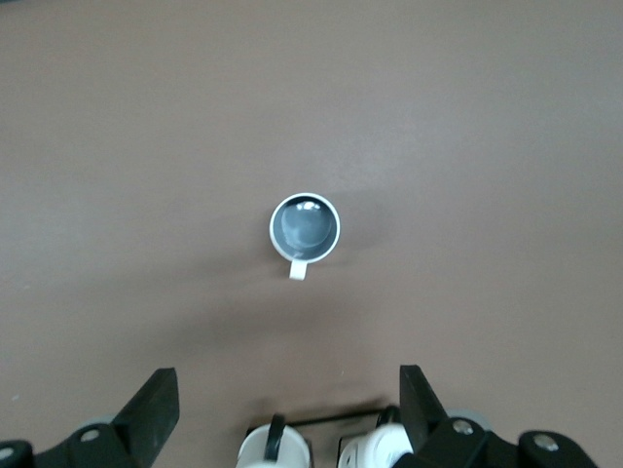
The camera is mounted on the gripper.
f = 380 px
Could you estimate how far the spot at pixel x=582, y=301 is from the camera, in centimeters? Approximately 55.0 cm.
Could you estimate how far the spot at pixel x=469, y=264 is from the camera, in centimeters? Approximately 54.7 cm.
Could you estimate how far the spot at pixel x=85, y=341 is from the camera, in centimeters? Approximately 56.4 cm.
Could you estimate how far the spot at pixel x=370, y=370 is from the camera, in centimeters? Approximately 56.3 cm.
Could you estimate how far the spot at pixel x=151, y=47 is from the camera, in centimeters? Approximately 52.1 cm.
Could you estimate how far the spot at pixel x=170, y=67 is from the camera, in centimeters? Approximately 52.4 cm.
